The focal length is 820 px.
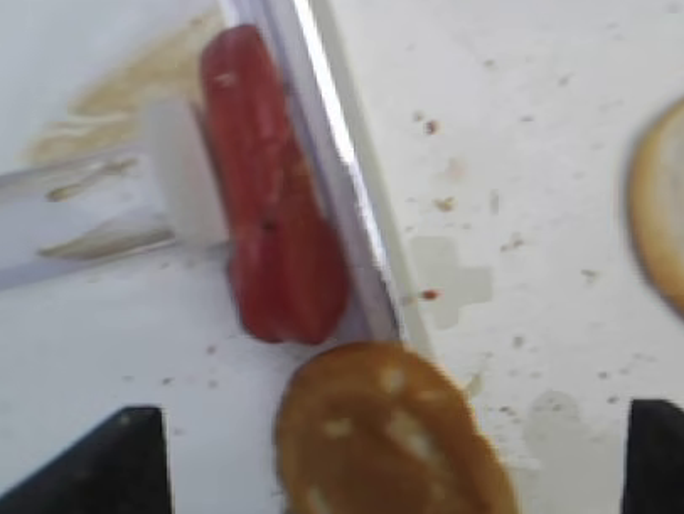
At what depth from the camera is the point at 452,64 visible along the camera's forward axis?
26.1 centimetres

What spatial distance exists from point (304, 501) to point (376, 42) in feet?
0.474

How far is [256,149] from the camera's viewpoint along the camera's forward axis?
202mm

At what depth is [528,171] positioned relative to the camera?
26.4 cm

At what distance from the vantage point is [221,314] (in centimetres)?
26.8

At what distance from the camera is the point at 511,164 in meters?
0.264

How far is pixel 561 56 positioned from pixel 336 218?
9.1cm

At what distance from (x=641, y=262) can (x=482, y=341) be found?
58 mm

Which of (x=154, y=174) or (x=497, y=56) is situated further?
(x=497, y=56)

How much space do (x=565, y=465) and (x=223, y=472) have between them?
0.372ft

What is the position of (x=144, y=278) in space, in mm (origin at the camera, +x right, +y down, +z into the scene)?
(-63, 7, 267)

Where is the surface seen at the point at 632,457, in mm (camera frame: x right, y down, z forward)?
(41, 28, 113)

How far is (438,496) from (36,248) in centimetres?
14.7

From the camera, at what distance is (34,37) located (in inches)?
10.25

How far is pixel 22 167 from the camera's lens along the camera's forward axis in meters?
0.264

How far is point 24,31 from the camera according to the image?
26.0 centimetres

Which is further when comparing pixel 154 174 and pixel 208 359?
pixel 208 359

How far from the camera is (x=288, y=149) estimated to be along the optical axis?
0.206m

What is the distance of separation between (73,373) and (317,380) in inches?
3.31

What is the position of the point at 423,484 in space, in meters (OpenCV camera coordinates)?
(0.022, 0.060, 0.218)

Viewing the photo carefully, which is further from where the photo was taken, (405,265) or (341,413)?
(405,265)
